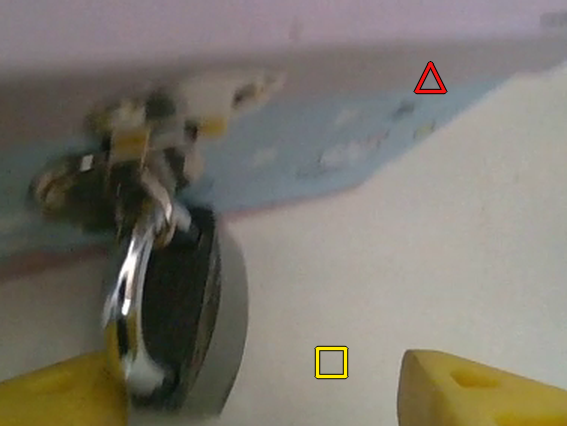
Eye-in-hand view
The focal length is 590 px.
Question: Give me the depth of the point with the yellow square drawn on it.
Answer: Somewhere near 13.4 cm.

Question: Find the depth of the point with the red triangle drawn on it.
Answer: It's about 8.6 cm away.

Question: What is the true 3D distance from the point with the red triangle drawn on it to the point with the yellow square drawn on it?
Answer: 7.2 cm

